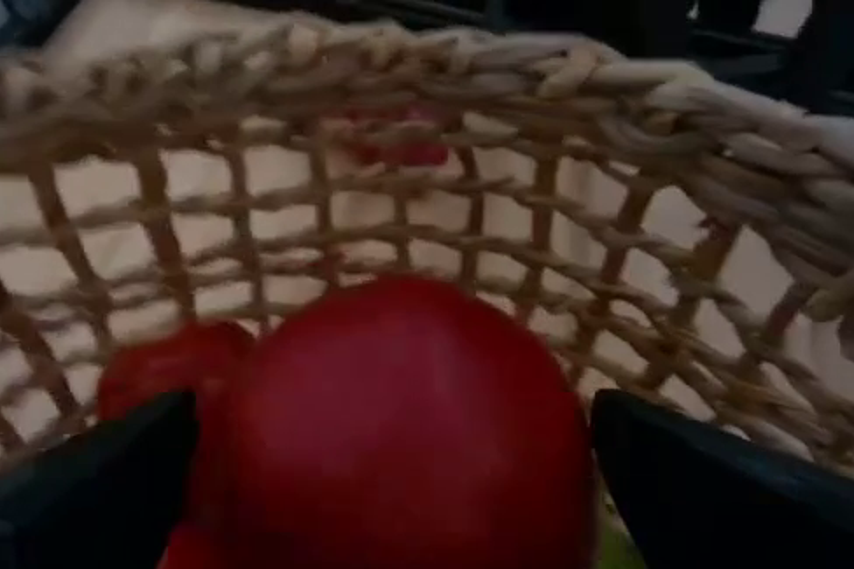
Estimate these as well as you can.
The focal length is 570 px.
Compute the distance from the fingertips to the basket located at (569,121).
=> ~3 inches.
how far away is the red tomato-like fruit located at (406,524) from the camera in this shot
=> ~3 inches.
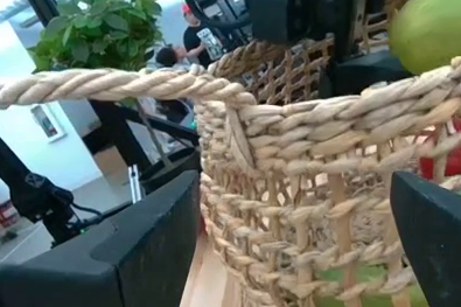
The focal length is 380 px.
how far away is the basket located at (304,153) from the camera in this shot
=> ~6 inches.
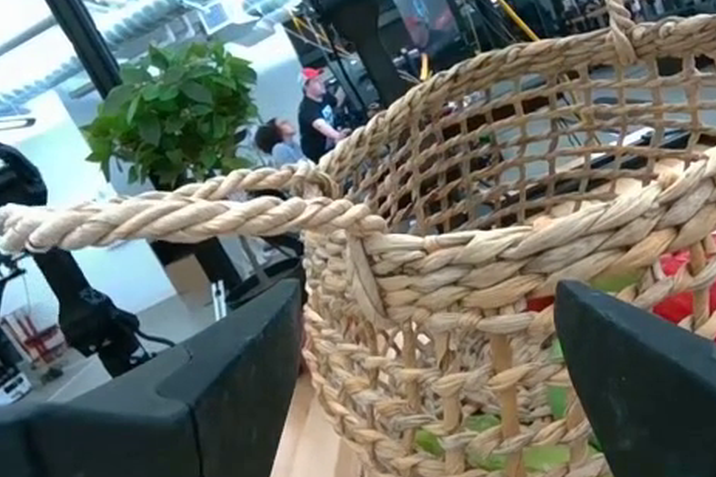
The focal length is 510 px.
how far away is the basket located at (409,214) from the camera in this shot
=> ~16 inches.
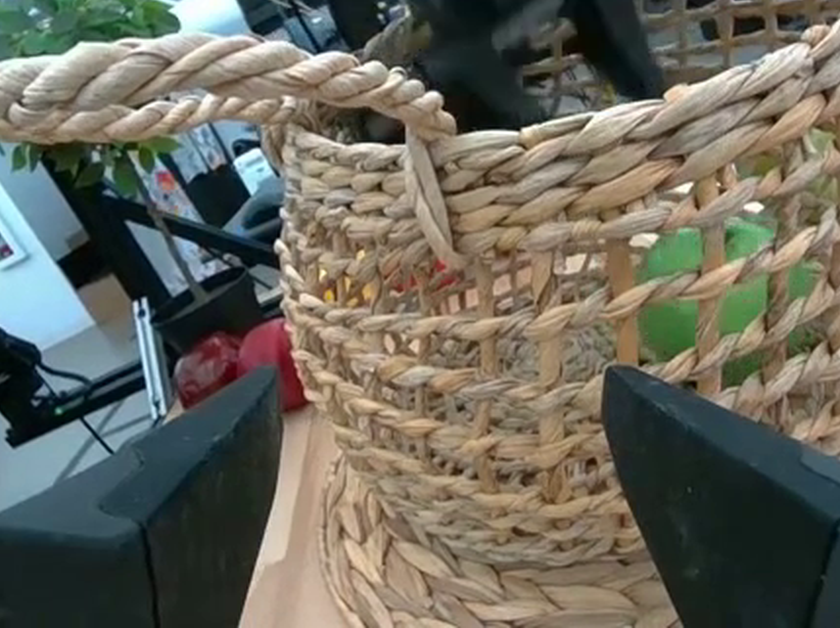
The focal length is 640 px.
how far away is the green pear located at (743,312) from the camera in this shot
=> ~6 inches.
